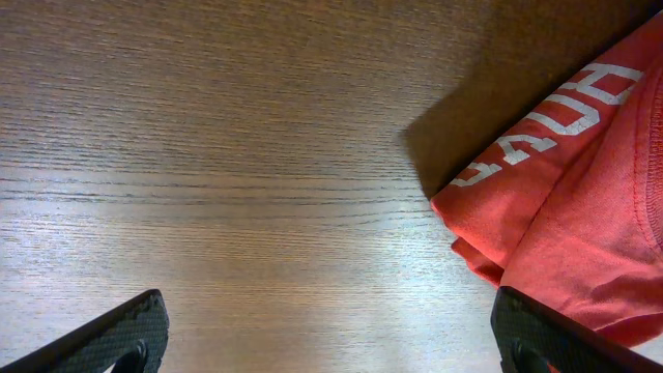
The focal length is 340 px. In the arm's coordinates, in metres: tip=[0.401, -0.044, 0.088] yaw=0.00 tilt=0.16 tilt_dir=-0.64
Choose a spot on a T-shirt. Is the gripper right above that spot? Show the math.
T-shirt: pixel (549, 207)
Spot straight below the gripper: (307, 155)
Gap right in the picture ~ 0.109 m
Gap up in the picture ~ -0.009 m
Picture right, in the arm's axes = (cos(yaw), sin(yaw)) = (cos(0.00), sin(0.00)) = (1.000, 0.000)
Picture up, in the arm's axes = (-sin(yaw), cos(yaw)) = (0.000, 1.000)
Move = gap right * picture right + gap up * picture up = 0.109 * (1.000, 0.000) + (-0.009) * (0.000, 1.000) = (0.109, -0.009) m
New position = tip + move = (0.401, -0.044) + (0.109, -0.009) = (0.510, -0.053) m
Length of the move = sqrt(0.109**2 + (-0.009)**2) = 0.109 m
Lined up (within 0.02 m)? 0.109 >= 0.02, so no
